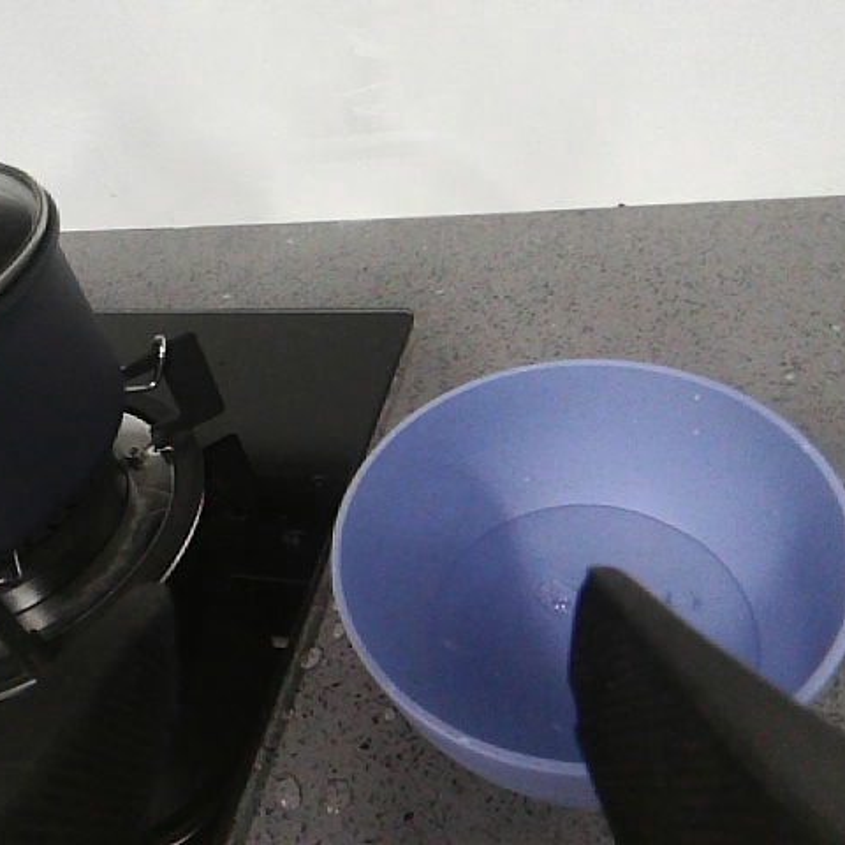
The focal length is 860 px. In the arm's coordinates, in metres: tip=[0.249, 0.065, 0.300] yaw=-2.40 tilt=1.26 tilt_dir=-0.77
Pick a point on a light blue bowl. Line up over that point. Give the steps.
Light blue bowl: at (541, 474)
Where the gripper would land: below the image
Gap right in the image: about 0.036 m
Gap up in the image: about 0.159 m
Image right, in the arm's axes = (cos(yaw), sin(yaw)) = (cos(-2.40), sin(-2.40)) = (-0.737, -0.675)
Image up, in the arm's axes = (-sin(yaw), cos(yaw)) = (0.675, -0.737)
Move = gap right * image right + gap up * image up = 0.036 * (-0.737, -0.675) + 0.159 * (0.675, -0.737) = (0.081, -0.141) m
New position = tip + move = (0.249, 0.065) + (0.081, -0.141) = (0.330, -0.076) m
Distance to move = sqrt(0.081^2 + (-0.141)^2) = 0.163 m
Lined up already (within 0.02 m)? 0.163 >= 0.02, so no
